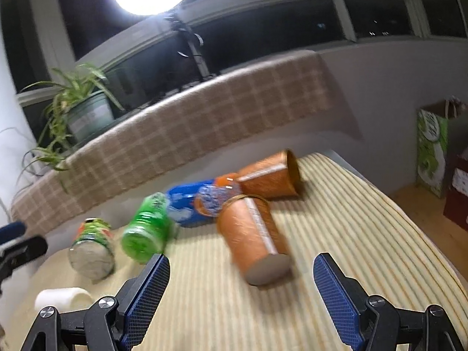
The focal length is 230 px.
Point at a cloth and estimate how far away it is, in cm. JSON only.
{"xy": [238, 105], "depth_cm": 39.0}
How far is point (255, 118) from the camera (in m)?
0.406
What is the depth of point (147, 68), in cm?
93.3
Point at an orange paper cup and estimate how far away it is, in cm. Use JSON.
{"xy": [247, 227], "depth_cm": 21.9}
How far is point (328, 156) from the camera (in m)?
0.389
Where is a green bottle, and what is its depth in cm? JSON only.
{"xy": [144, 239], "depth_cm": 28.8}
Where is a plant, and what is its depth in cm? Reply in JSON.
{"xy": [87, 80], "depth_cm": 40.0}
